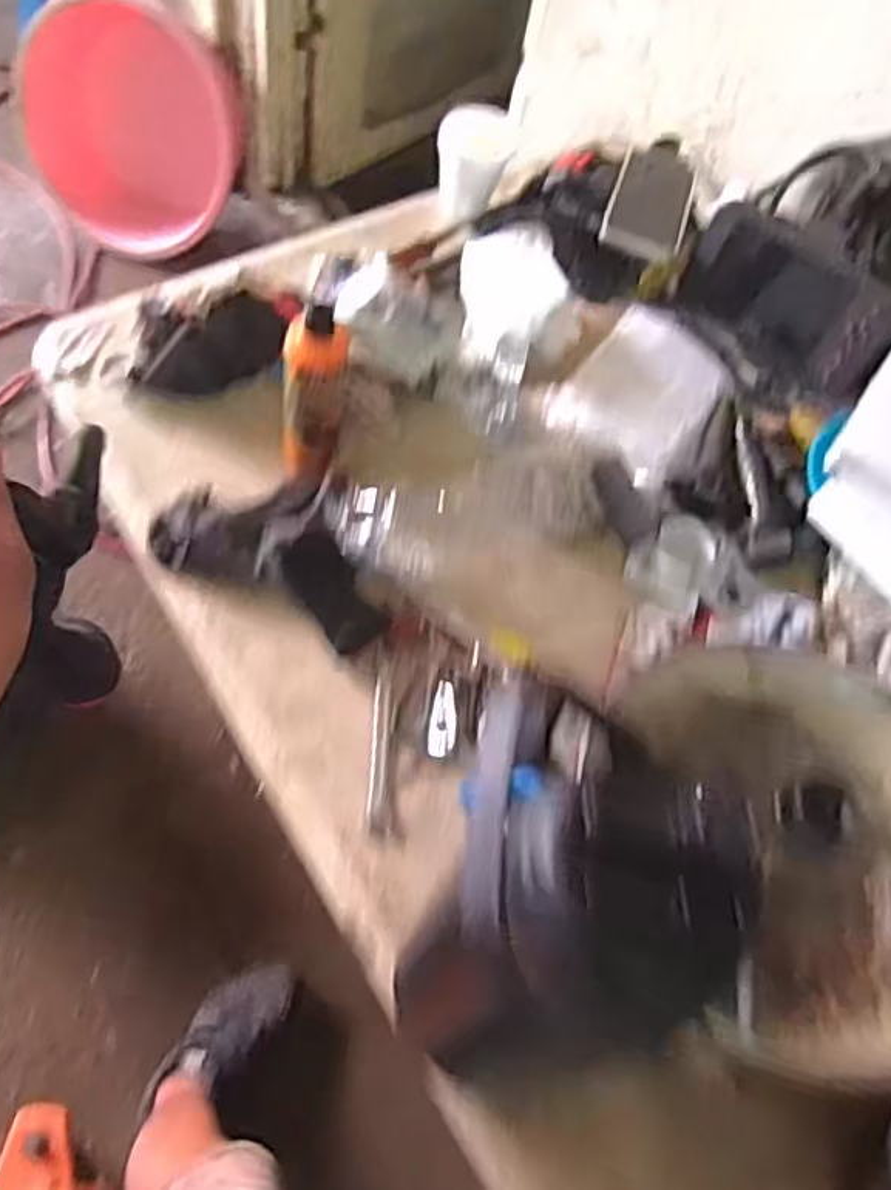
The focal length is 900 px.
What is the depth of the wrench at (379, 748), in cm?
68.6
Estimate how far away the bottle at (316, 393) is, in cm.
74.5
